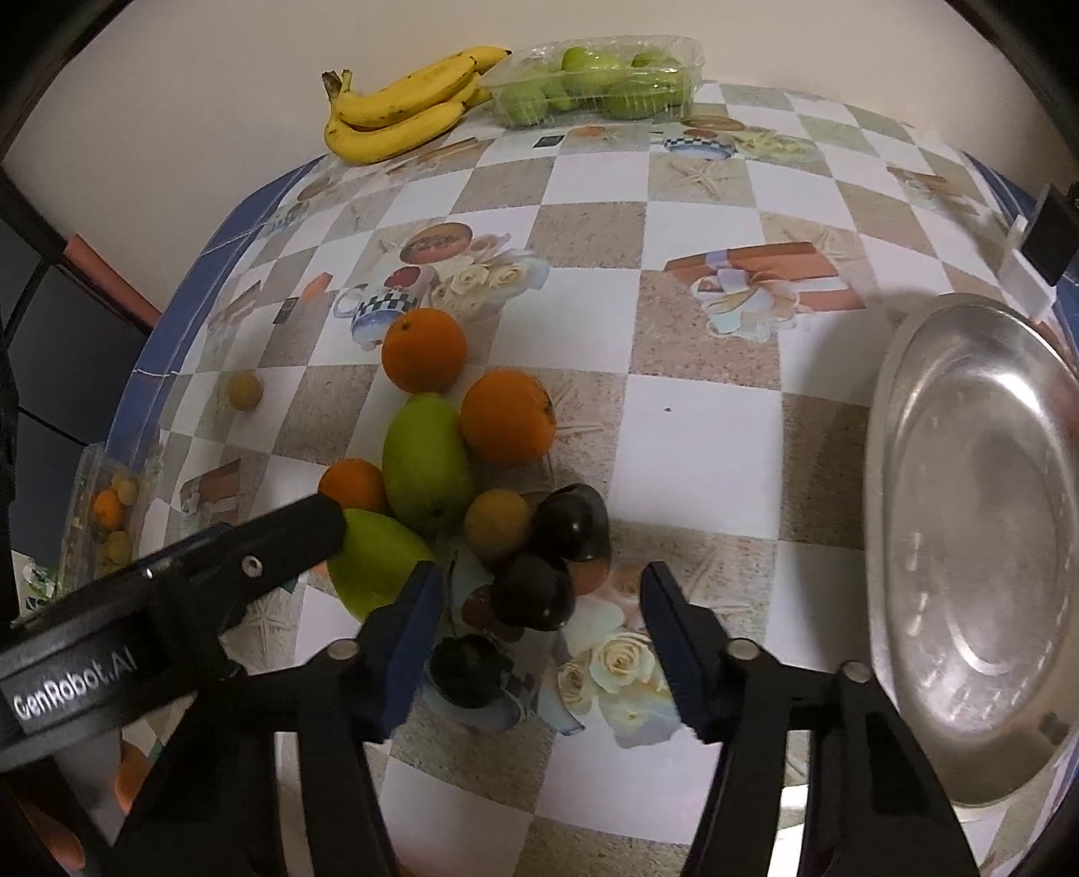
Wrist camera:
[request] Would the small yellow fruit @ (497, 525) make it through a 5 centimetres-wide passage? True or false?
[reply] True
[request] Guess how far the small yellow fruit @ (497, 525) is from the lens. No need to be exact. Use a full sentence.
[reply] Measured from the camera, the small yellow fruit @ (497, 525) is 0.14 metres away.
